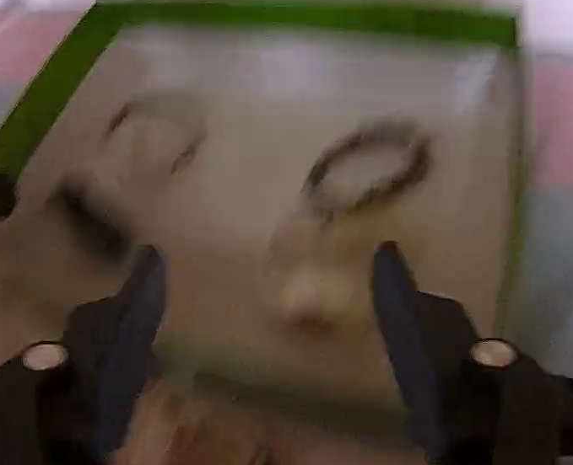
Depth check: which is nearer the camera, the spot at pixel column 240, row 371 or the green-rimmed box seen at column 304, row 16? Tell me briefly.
The spot at pixel column 240, row 371 is closest.
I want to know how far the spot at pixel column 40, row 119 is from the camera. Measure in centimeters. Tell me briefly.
Around 30.4 cm.
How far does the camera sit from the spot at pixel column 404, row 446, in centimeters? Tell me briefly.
About 21.9 cm from the camera.
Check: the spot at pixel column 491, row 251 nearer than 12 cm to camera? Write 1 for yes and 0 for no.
0
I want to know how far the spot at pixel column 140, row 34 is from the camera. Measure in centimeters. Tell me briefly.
34.5 cm, roughly.
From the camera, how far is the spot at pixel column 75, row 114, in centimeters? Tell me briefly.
Roughly 33.4 cm from the viewpoint.
